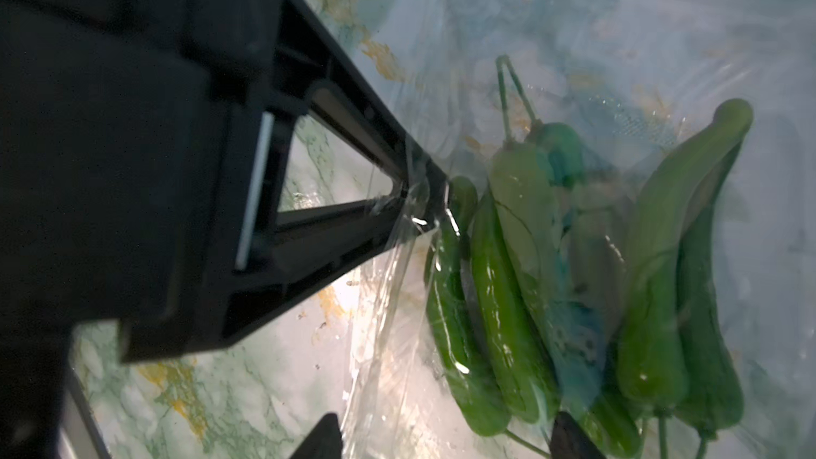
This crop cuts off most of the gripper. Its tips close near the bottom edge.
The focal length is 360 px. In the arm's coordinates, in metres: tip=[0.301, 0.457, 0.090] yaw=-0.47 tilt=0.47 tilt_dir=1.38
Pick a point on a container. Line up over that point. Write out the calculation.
Container: pixel (629, 42)
Where the gripper would land: (450, 367)
Offset right in the image: about 0.072 m
Offset up in the image: about 0.123 m
Image right, in the arm's axes = (cos(yaw), sin(yaw)) = (cos(-0.47), sin(-0.47)) = (0.892, -0.453)
Image up, in the arm's axes = (-sin(yaw), cos(yaw)) = (0.453, 0.892)
Move = offset right * image right + offset up * image up = 0.072 * (0.892, -0.453) + 0.123 * (0.453, 0.892) = (0.120, 0.077) m
Goal = tip + move = (0.301, 0.457) + (0.120, 0.077) = (0.421, 0.534) m
Length of the move = sqrt(0.120^2 + 0.077^2) = 0.143 m
Lined up before moving (within 0.02 m)? 0.143 >= 0.02, so no
